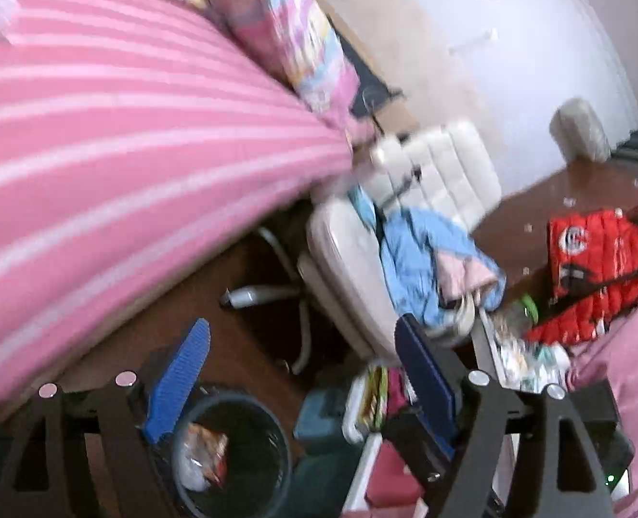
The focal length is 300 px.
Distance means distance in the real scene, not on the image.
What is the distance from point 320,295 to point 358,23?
5.265ft

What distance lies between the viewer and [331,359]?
1.256 m

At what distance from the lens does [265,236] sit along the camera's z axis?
1147mm

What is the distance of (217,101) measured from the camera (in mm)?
452

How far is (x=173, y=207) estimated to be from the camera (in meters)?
0.317

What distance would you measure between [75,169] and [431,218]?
3.481 feet

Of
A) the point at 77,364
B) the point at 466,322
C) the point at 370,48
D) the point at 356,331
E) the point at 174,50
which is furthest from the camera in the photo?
the point at 370,48

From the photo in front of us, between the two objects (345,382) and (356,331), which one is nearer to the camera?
(356,331)

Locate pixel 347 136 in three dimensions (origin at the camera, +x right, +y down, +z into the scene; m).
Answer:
(0.132, -0.544, 1.242)

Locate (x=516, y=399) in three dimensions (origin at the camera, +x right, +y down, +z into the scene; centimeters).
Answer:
(6.3, 4.5, 7.1)

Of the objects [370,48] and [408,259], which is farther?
[370,48]

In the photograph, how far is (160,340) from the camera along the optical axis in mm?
699

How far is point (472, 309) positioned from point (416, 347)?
3.137 feet

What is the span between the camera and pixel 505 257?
3.459ft

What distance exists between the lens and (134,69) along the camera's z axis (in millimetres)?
292

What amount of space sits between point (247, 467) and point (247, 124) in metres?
0.709

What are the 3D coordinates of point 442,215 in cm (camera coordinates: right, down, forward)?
(50.8, -17.0, 113.2)

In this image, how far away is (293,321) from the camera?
47.82 inches

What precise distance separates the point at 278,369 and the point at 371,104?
126.2cm

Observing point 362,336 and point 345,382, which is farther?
point 345,382

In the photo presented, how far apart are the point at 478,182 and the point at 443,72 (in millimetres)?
753

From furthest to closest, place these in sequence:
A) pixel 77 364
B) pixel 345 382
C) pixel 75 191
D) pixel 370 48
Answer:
pixel 370 48 > pixel 345 382 > pixel 77 364 > pixel 75 191

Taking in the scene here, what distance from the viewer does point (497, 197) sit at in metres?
1.167
